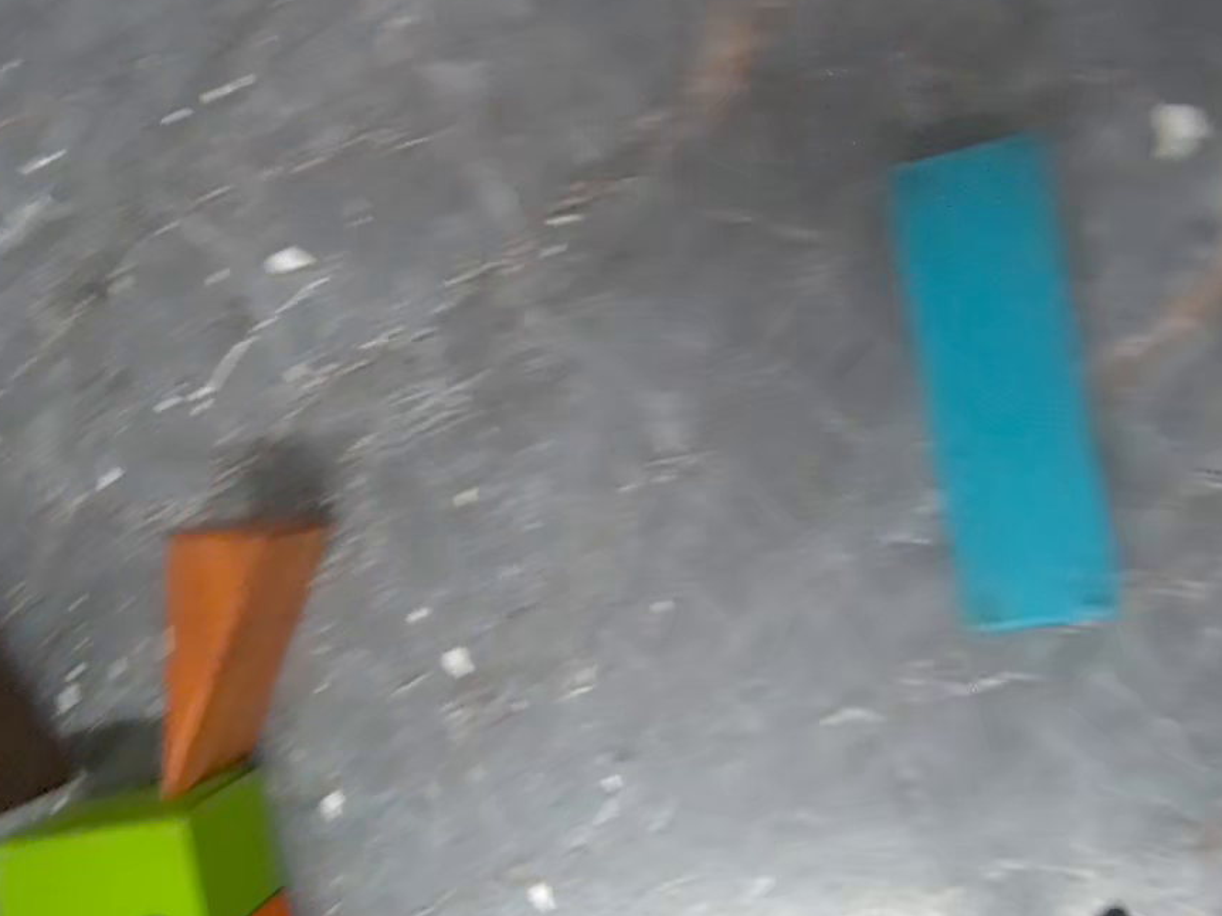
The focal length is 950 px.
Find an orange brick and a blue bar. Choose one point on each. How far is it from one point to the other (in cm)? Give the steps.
Orange brick: pixel (238, 572), depth ~ 21.9 cm
Blue bar: pixel (976, 199), depth ~ 19.4 cm
Gap in the image plane ~ 17.7 cm
Depth gap = 21.9 - 19.4 = 2.5 cm
Total distance = sqrt(gap in the image plane**2 + depth gap**2) = sqrt(17.7**2 + 2.5**2) = 17.9 cm
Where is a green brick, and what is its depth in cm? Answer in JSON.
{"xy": [125, 861], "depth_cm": 22.5}
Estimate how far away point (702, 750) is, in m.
0.222
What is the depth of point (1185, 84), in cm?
19.6
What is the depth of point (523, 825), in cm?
23.3
